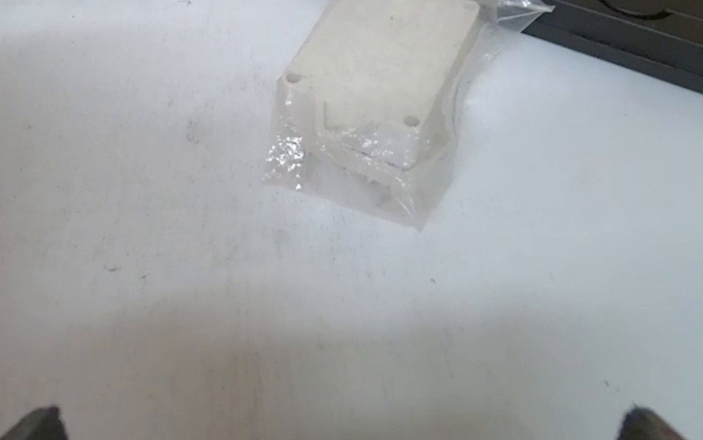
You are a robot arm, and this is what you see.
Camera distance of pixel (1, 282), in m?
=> 0.202 meters
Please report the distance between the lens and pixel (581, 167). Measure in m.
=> 0.248 meters
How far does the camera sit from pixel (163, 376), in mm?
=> 187 millimeters
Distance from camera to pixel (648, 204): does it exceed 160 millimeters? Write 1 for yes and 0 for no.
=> 1
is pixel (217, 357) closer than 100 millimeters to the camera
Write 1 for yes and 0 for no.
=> 0
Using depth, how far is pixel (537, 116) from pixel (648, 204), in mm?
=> 61 millimeters
